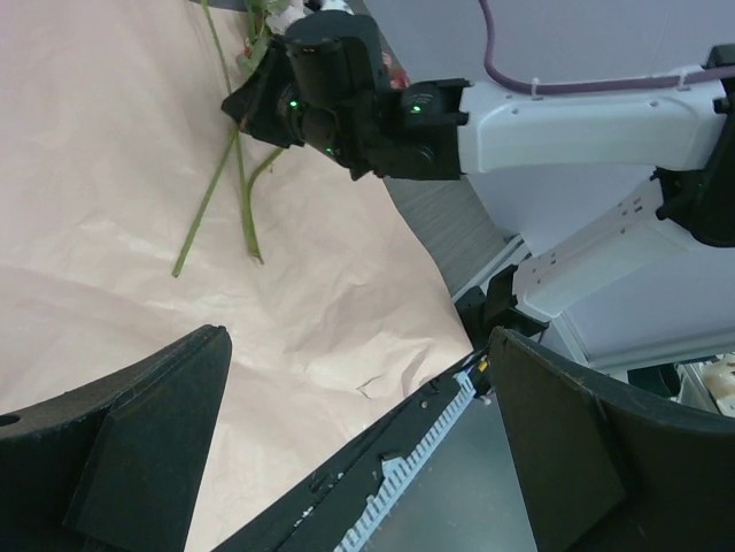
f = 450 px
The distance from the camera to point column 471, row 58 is 76.5 centimeters.
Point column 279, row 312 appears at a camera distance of 49.0 centimeters.
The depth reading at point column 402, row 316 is 56.1 centimeters.
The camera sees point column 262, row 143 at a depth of 54.8 centimeters.
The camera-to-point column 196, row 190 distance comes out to 47.5 centimeters.
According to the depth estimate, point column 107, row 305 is 38.5 centimeters from the camera.
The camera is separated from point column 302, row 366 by 48.5 centimeters.
